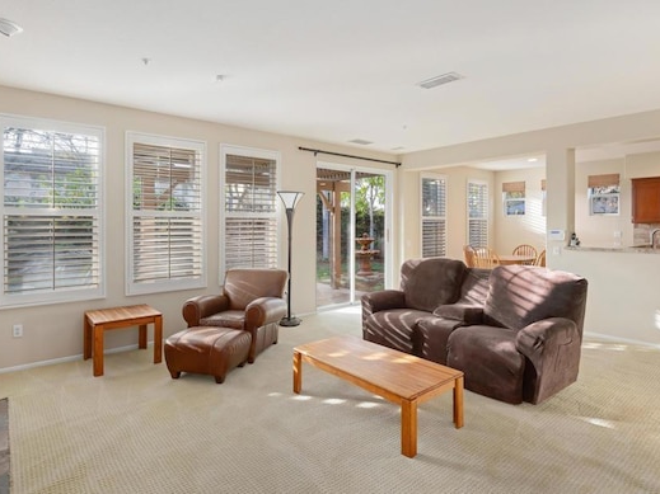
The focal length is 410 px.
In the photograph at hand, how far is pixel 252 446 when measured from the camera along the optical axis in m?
2.50

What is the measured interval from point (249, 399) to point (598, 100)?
14.3 feet

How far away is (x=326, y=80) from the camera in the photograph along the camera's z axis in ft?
11.9

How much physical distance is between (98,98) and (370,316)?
3508 mm

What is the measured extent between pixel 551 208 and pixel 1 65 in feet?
19.4

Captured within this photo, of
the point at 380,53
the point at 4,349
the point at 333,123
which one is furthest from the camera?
the point at 333,123

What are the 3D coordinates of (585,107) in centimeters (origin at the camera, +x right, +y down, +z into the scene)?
(270, -148, 444)

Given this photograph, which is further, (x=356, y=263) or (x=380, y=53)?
(x=356, y=263)

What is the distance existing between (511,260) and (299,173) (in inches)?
142

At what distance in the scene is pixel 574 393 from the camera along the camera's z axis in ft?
10.9

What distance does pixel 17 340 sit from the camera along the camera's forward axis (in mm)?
3770

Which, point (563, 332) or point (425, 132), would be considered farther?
point (425, 132)

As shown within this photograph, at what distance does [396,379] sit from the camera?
266 cm

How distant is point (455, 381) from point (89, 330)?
344cm

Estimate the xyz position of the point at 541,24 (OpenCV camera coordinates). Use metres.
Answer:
(1.32, -1.40, 2.64)

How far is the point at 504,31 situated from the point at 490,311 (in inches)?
89.6

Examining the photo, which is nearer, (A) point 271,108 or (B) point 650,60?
(B) point 650,60

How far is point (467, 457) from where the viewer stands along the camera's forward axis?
2399mm

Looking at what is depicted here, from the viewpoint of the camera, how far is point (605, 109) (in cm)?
455

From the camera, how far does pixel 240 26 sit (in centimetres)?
263

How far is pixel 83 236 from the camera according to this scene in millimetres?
4084

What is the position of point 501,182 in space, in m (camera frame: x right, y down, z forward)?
(3.67, -1.39, 8.97)

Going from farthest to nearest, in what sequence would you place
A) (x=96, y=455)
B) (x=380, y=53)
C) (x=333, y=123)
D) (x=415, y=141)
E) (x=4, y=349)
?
(x=415, y=141) → (x=333, y=123) → (x=4, y=349) → (x=380, y=53) → (x=96, y=455)
